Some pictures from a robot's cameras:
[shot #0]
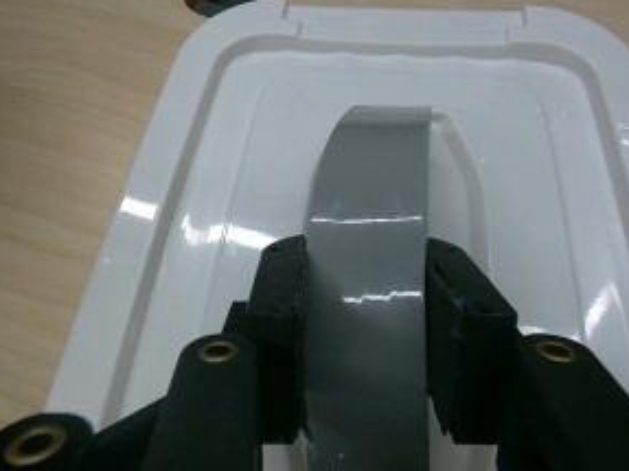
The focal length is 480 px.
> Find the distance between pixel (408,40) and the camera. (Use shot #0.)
Approx. 19.4 cm.
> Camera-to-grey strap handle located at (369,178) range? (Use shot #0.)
Approx. 10.3 cm.
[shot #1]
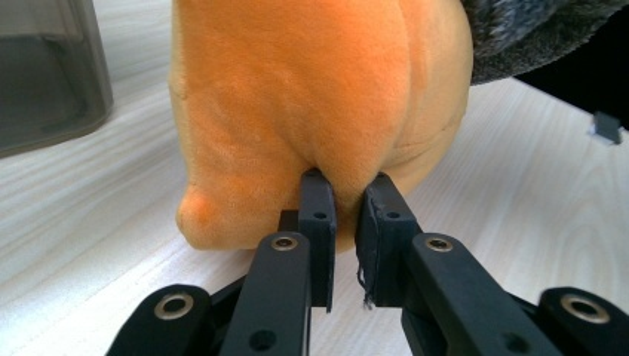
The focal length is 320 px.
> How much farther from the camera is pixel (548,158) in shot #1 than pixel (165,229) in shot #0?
8.4 cm.
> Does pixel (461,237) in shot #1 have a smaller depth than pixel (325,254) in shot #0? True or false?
False.
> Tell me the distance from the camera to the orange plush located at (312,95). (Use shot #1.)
Approx. 9.8 cm.
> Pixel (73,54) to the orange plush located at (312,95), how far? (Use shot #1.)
Approx. 12.8 cm.
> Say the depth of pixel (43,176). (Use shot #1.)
Approx. 15.8 cm.
